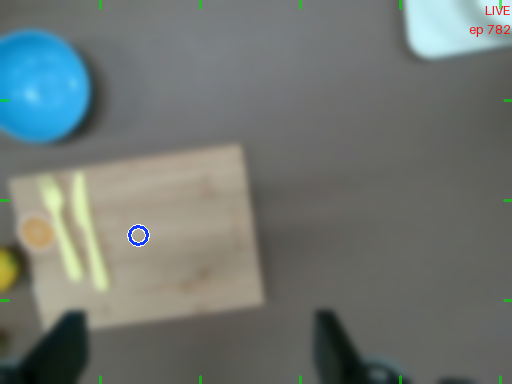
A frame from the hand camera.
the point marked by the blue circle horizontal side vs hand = left
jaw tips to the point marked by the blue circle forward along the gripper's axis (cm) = 37.8
